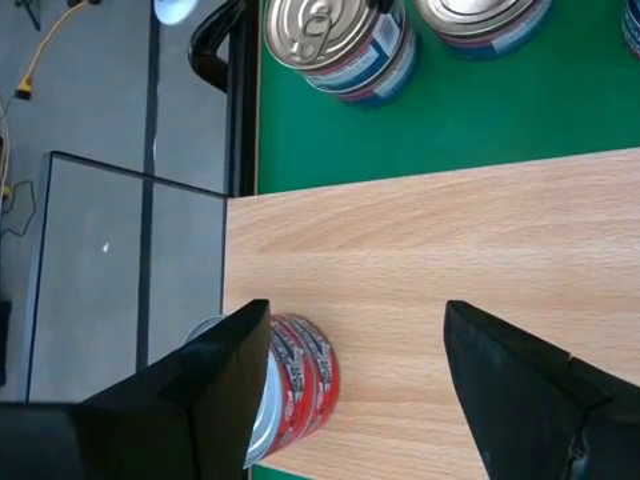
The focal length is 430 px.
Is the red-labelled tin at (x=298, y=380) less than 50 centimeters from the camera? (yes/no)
yes
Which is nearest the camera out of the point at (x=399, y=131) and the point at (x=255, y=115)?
the point at (x=399, y=131)
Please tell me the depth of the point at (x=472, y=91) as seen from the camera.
29.9 centimeters
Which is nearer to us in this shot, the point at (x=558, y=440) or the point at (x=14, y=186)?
the point at (x=558, y=440)
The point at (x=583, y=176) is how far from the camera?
22.0 centimeters
